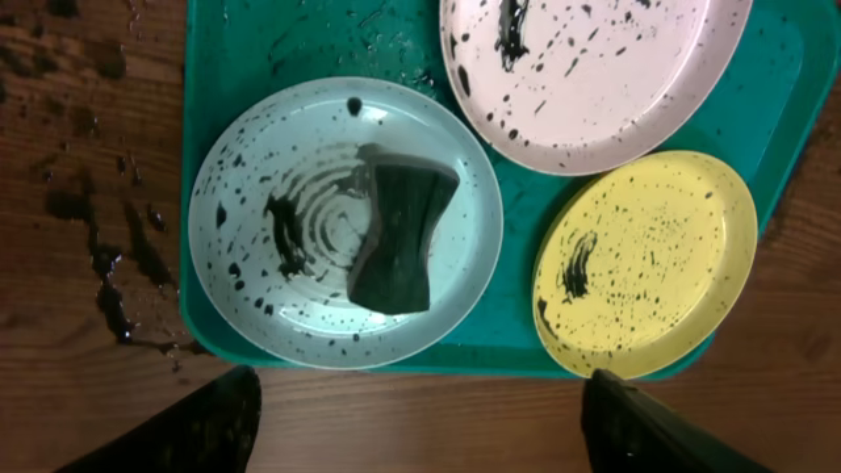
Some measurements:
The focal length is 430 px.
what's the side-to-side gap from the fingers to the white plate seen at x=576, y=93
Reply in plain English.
9.7 centimeters right, approximately.
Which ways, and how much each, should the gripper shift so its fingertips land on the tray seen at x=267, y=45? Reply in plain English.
8.3 centimeters left, 6.5 centimeters up and 18.0 centimeters forward in the gripper frame.
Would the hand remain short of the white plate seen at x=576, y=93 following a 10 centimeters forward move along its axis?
yes
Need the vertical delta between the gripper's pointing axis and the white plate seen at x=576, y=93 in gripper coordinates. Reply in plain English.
Go 3.6 centimeters up.
